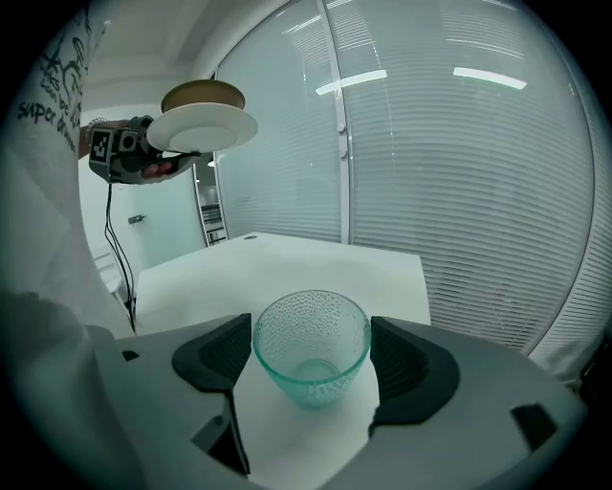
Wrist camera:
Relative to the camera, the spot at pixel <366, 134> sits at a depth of 428 millimeters.
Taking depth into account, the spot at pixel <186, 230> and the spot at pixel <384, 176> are 2179 millimeters apart.
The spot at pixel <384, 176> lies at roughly 445 millimeters from the camera.
